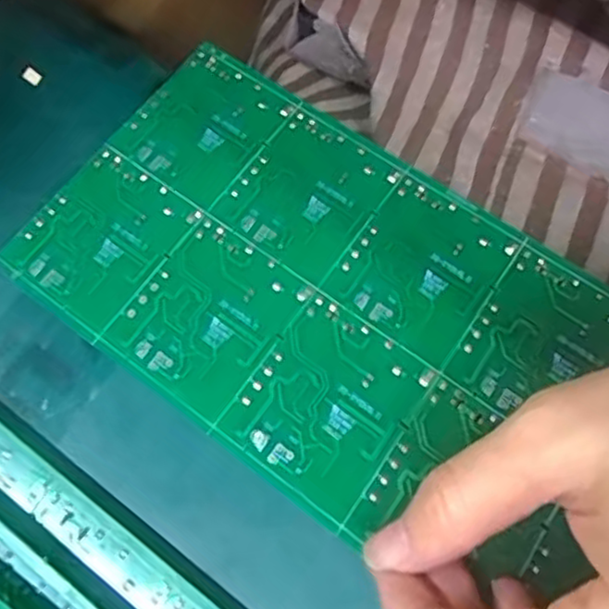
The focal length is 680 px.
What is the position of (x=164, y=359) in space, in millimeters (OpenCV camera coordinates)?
(-42, 16, 212)

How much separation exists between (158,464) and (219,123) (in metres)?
0.11

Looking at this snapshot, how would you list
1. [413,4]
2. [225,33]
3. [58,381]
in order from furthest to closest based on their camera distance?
[225,33], [413,4], [58,381]

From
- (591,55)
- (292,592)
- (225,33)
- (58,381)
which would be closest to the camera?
(292,592)

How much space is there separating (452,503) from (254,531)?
6.7 cm

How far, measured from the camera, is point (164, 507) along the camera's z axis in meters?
0.21

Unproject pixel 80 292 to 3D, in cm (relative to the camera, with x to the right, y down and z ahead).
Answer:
(-7.1, -0.4, 22.0)

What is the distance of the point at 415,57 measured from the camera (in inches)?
10.95

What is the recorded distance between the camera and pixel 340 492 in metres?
0.20

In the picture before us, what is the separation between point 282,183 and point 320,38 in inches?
3.82

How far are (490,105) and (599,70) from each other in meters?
0.04

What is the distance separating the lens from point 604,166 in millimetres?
253

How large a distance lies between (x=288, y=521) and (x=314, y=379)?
0.04m

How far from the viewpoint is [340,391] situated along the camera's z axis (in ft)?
0.68

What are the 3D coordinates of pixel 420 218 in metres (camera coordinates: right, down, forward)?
(0.039, -0.029, 0.222)

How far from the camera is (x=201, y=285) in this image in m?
0.22

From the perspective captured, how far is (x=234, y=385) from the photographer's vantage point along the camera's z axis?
209 millimetres

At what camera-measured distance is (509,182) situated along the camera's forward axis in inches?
10.16

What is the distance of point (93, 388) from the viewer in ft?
0.73

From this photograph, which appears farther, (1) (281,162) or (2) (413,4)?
(2) (413,4)

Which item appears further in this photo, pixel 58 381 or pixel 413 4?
pixel 413 4

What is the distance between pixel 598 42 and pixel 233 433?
0.20 metres

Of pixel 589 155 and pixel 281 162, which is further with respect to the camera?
pixel 589 155
